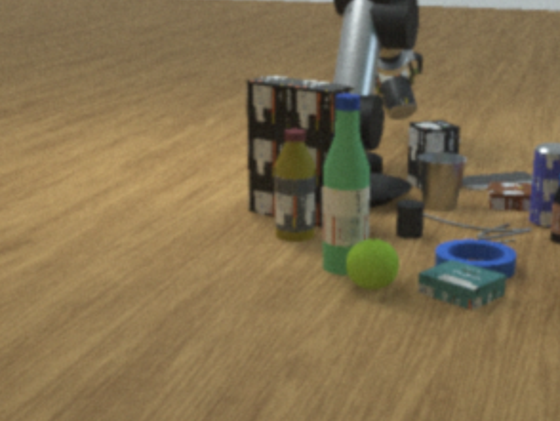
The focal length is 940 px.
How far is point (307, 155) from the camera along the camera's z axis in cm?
135.0

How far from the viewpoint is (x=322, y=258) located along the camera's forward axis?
125.6 cm

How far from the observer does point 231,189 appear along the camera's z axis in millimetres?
1649

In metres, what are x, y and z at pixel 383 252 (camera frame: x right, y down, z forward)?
(0.129, 0.052, 1.155)

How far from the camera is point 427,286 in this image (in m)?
1.155

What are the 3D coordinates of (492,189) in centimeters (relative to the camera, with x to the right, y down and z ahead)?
(35.1, -3.5, 153.9)

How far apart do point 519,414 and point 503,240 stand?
0.523 m

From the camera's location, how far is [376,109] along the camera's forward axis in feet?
5.526

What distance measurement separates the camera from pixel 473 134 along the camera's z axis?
2.103 meters

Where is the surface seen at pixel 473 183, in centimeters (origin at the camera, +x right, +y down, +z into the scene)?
(34.3, -4.8, 165.2)

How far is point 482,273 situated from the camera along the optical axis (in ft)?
3.795

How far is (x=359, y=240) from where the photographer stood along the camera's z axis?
48.23 inches

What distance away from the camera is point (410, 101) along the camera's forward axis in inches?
77.34
